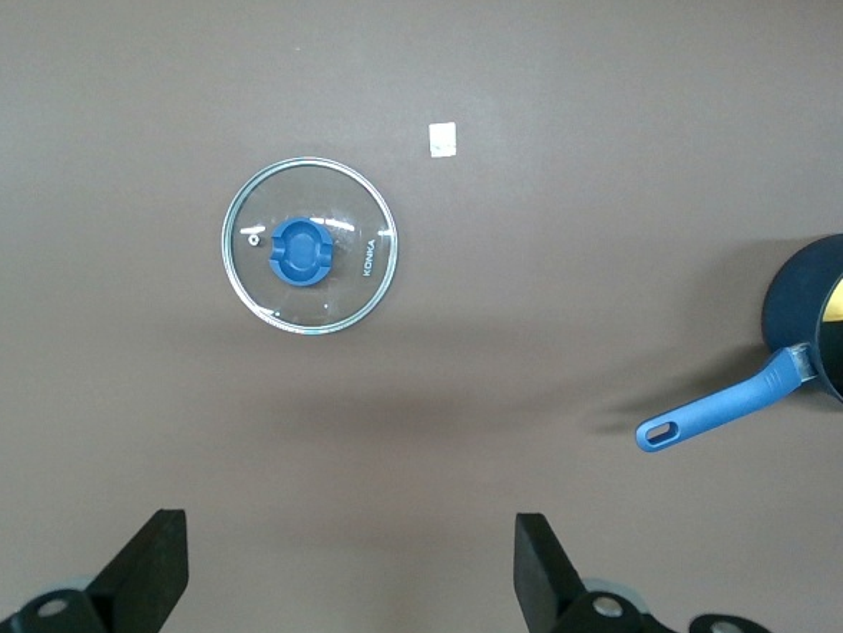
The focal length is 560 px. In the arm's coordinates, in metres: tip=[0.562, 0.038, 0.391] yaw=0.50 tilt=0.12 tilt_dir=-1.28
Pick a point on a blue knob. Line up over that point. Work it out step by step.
Blue knob: at (303, 243)
Where the gripper would land: (388, 294)
Offset right in the image ≈ -0.073 m
Offset up in the image ≈ 0.056 m
Image right, in the arm's axes = (cos(yaw), sin(yaw)) = (cos(0.50), sin(0.50)) = (0.878, 0.479)
Image up, in the arm's axes = (-sin(yaw), cos(yaw)) = (-0.479, 0.878)
Move = offset right × image right + offset up × image up = -0.073 × (0.878, 0.479) + 0.056 × (-0.479, 0.878) = (-0.091, 0.014) m
Target = tip + move = (0.562, 0.038) + (-0.091, 0.014) = (0.471, 0.052) m
Length of the move = √((-0.091)² + 0.014²) = 0.092 m
Lined up before moving (within 0.02 m)? 0.092 ≥ 0.02, so no
